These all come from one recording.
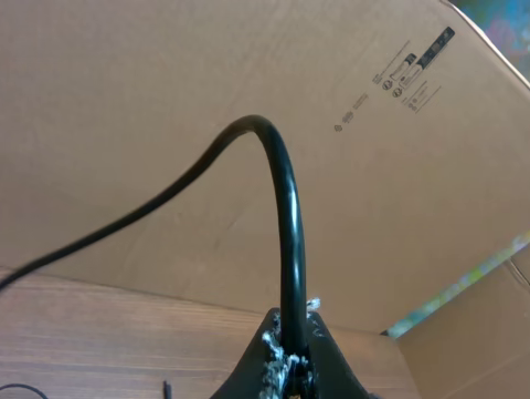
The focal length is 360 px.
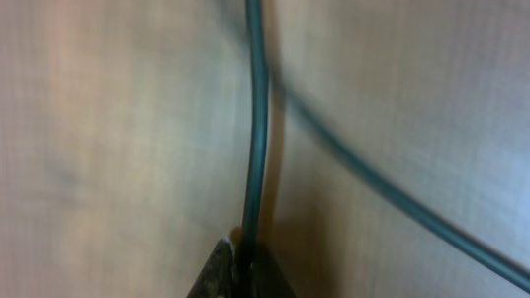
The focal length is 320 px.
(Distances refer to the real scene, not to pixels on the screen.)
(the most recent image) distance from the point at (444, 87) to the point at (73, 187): 5 inches.
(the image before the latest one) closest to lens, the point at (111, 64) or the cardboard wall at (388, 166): The point at (111, 64).
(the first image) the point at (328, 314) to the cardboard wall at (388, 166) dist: 20 inches.
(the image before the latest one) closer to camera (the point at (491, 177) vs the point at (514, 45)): The point at (491, 177).
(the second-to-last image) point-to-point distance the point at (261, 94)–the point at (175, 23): 6 inches.
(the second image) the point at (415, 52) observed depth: 3 inches.
